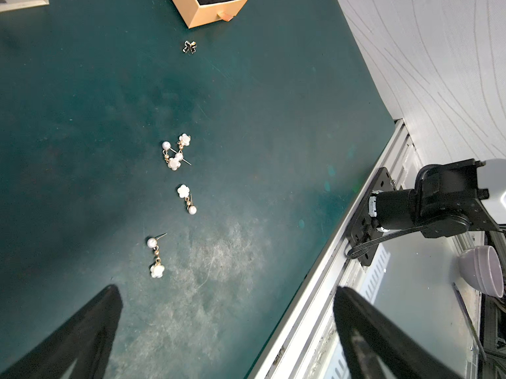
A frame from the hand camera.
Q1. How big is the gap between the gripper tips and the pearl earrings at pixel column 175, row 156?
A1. approximately 15.4 cm

